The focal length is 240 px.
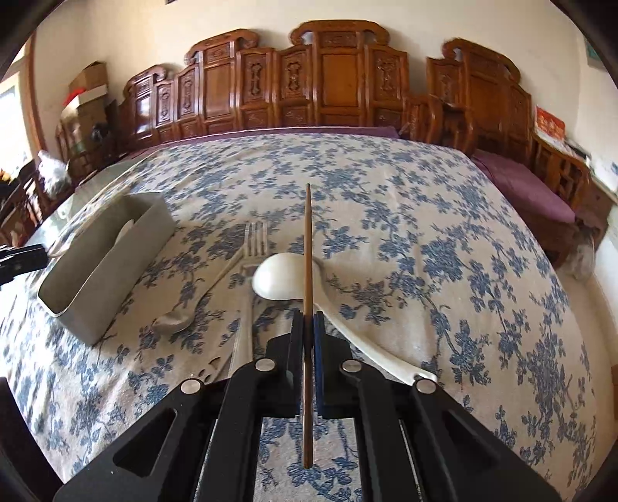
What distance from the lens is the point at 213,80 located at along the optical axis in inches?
40.90

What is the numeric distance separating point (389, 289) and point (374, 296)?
0.017 meters

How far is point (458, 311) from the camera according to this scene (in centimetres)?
17.7

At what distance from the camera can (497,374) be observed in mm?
128

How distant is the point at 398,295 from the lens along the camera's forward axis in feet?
0.642

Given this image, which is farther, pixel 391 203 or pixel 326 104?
pixel 326 104

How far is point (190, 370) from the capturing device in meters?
0.152

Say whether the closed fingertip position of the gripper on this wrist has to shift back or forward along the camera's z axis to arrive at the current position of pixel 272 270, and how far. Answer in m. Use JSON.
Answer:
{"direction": "forward", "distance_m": 0.062}

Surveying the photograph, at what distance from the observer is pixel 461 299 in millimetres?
186

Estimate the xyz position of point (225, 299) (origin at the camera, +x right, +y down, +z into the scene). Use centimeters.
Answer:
(-7.3, 3.5, 20.2)

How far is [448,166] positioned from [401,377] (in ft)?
1.511

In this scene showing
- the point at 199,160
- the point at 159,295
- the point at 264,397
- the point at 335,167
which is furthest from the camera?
the point at 199,160

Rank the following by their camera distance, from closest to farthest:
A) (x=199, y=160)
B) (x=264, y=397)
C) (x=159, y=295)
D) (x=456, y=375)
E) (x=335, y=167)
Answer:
(x=264, y=397) < (x=456, y=375) < (x=159, y=295) < (x=335, y=167) < (x=199, y=160)

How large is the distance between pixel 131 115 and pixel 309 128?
58.72 inches

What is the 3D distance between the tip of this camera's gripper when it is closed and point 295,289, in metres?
0.057

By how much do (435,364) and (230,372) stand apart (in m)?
0.152

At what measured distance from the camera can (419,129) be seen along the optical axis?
706 mm

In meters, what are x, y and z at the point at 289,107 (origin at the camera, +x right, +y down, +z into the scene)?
(-0.096, -0.813, 1.077)

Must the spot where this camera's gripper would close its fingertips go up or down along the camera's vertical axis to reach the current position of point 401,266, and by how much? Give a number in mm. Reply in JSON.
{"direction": "up", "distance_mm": 31}

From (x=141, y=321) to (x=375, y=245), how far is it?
0.251 meters

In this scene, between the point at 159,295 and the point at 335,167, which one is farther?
the point at 335,167

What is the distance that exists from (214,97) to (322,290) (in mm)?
1461

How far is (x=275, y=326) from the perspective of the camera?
0.182 m

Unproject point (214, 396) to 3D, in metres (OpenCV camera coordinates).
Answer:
(-0.031, 0.045, 0.065)

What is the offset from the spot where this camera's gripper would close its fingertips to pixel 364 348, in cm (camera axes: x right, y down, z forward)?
(4.0, 2.7, 3.3)

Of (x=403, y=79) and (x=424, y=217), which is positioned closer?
(x=424, y=217)

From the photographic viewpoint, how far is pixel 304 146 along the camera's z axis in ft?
1.615
